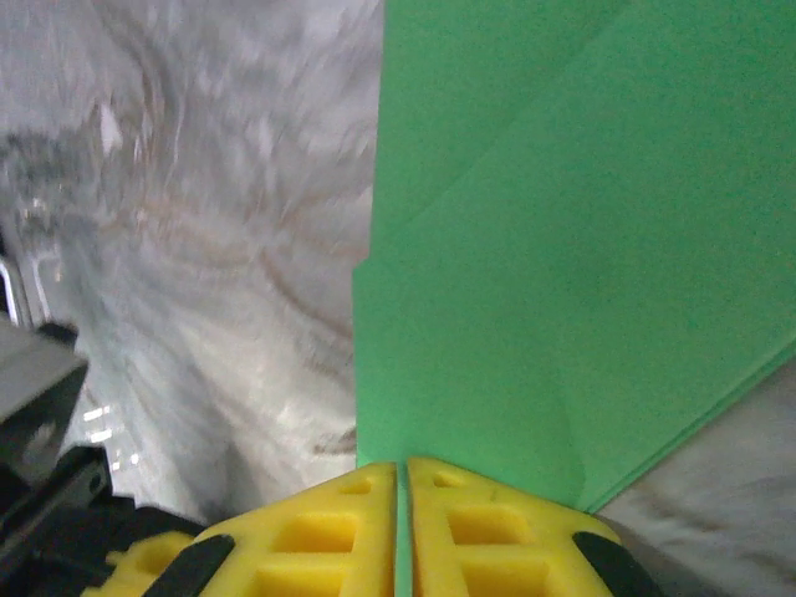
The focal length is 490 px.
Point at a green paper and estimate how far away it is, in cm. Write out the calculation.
Location: (576, 305)
Edges: (575, 57), (575, 506)
Size in the image = 506 - 57 = 449 px
True size: about 6.0 cm
Depth = focal length * true size / size in the image = 490 * 6.0 / 449 = 6.5 cm
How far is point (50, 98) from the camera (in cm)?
22.4
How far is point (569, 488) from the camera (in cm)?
6.9
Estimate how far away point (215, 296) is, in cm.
14.3
